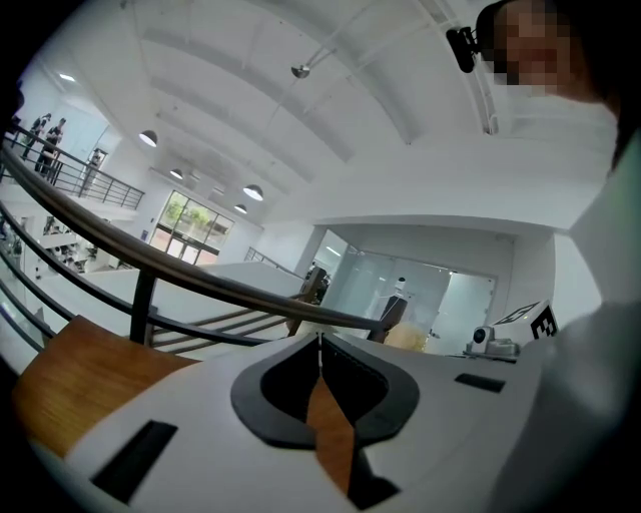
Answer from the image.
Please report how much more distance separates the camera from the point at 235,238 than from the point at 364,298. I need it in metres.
roughly 2.16m
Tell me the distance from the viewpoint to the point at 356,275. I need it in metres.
roughly 4.27m
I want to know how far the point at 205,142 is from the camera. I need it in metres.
roughly 3.38m
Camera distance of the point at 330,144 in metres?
roughly 2.73m
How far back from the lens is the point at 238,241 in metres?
roughly 6.01m
